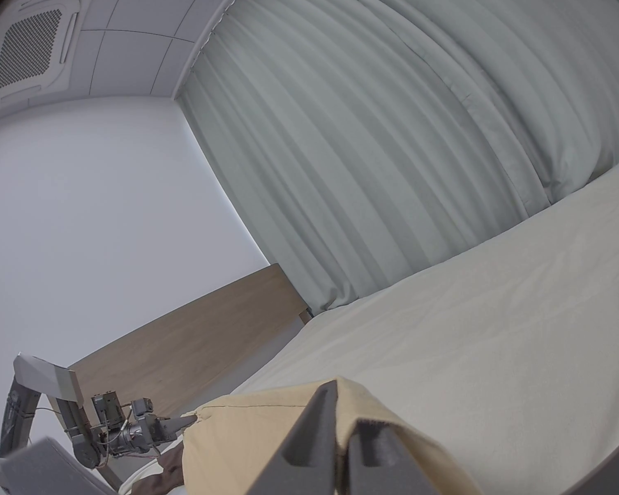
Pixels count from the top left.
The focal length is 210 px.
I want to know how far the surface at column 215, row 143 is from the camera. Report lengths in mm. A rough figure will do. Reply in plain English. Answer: Around 1524 millimetres.
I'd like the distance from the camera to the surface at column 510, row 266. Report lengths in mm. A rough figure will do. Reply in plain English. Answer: It's about 417 millimetres away.
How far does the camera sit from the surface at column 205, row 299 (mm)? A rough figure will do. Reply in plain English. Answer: 1098 millimetres, roughly.
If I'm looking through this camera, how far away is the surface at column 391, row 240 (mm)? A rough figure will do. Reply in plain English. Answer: It's roughly 1041 millimetres from the lens.
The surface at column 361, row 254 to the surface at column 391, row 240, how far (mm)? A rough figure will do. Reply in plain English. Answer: Around 201 millimetres.
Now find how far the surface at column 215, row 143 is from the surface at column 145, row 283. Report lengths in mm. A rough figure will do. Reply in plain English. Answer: Somewhere around 1113 millimetres.
